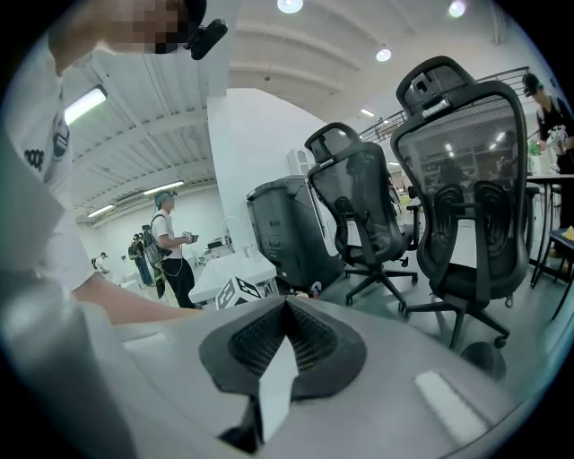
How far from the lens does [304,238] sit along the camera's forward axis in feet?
3.43

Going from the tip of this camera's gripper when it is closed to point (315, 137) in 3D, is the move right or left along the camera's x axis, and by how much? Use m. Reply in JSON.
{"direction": "right", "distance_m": 0.150}

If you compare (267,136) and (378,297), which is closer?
(378,297)

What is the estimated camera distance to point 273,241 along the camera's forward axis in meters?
1.13

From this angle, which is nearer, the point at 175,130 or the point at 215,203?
the point at 175,130

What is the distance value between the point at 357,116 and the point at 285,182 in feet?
20.37

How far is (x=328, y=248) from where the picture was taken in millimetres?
1180

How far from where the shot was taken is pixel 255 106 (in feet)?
6.70

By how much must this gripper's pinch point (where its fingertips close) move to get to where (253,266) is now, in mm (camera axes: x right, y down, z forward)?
(-192, 172, 674)

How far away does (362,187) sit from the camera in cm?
60.6

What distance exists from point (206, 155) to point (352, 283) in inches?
145.72

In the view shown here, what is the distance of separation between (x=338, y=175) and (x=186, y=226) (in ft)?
14.54

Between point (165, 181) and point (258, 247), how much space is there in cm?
350.7

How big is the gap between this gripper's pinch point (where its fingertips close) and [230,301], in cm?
13.3

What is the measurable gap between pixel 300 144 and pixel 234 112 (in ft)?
4.56

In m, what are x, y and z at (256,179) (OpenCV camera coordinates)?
(-0.490, -0.792, 2.064)

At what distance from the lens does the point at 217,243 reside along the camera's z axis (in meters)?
2.12

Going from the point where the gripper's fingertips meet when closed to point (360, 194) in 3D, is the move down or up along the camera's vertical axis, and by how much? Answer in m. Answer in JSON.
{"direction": "up", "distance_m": 0.234}

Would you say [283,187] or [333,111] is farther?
[333,111]

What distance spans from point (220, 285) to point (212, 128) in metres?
1.53

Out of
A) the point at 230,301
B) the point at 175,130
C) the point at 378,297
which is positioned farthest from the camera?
the point at 175,130

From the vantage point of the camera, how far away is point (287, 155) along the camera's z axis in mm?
2315

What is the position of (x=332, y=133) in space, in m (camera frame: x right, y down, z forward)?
(0.218, -0.461, 0.551)

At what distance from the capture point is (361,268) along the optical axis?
2.569 ft

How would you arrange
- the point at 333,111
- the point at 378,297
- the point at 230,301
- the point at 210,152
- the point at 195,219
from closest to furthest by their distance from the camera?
the point at 230,301, the point at 378,297, the point at 210,152, the point at 195,219, the point at 333,111

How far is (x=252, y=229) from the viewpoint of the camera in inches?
53.89

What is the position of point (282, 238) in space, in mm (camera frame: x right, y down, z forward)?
(-29, 76, 1044)
